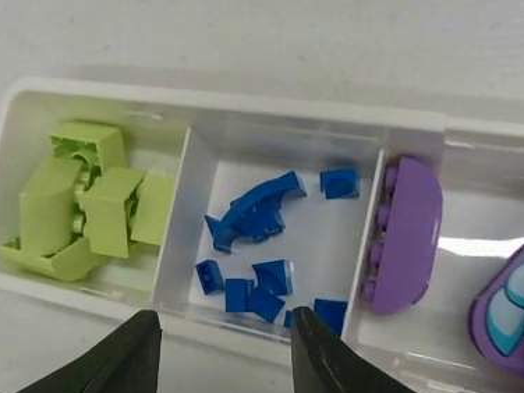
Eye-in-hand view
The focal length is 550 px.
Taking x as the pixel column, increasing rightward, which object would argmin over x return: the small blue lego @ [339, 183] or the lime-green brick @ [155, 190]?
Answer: the lime-green brick
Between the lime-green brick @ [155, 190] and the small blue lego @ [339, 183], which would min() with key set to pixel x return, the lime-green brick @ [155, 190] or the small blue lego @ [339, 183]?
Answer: the lime-green brick
